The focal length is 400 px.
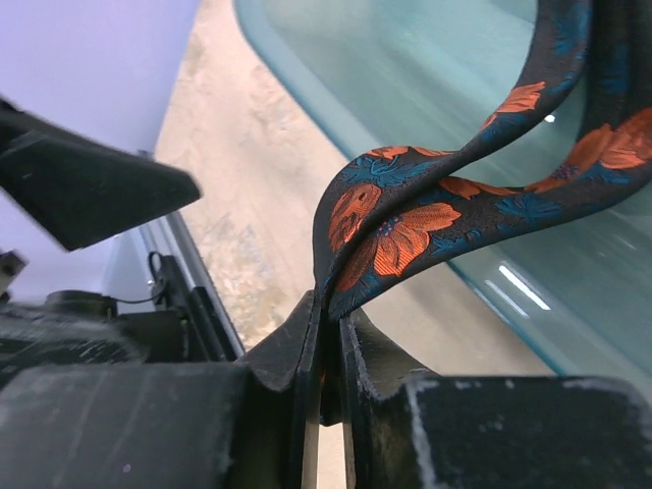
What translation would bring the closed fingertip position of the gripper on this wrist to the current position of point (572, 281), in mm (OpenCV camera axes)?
(101, -5, 16)

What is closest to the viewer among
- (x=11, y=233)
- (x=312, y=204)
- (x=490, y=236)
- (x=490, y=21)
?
(x=490, y=236)

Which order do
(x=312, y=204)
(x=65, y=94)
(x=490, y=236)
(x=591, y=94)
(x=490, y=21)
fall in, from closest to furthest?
(x=490, y=236), (x=591, y=94), (x=490, y=21), (x=312, y=204), (x=65, y=94)

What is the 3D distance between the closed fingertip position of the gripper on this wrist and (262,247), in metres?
0.196

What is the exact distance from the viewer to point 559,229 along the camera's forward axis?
170mm

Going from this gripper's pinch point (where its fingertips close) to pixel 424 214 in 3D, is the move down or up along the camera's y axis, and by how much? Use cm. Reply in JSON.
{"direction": "up", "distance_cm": 2.8}

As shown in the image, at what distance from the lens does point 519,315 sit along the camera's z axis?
0.106 m

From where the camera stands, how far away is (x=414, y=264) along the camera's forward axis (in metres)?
0.104

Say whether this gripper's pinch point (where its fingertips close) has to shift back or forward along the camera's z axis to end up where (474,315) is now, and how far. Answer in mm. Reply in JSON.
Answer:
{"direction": "forward", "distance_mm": 48}

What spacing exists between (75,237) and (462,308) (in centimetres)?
18.8

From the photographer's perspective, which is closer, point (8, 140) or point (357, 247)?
point (357, 247)

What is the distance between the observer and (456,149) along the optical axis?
207 millimetres

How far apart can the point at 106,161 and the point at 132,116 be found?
418mm

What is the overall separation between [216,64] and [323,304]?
14.86 inches

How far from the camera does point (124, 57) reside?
469 millimetres

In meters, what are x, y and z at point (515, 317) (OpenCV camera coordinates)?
(0.048, 0.018, 0.106)

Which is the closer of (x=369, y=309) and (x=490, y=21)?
(x=369, y=309)

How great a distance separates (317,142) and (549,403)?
10.74 inches

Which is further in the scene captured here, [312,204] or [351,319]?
[312,204]

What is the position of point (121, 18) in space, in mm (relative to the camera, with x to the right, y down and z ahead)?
(-237, -259, 442)

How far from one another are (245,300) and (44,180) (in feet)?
0.669

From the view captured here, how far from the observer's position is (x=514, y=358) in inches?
7.16

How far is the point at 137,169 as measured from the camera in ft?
0.551

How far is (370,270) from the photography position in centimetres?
10.9

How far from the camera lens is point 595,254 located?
0.160 meters

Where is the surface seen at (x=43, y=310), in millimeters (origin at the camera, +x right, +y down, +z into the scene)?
(-73, 15, 99)

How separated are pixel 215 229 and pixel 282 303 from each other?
0.428 feet
